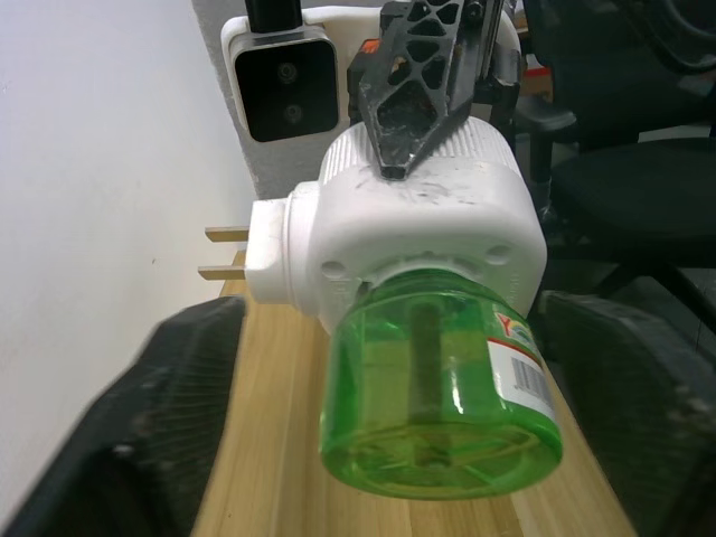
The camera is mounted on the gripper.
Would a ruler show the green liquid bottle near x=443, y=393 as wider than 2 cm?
Yes.

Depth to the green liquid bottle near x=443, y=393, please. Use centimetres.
6.7

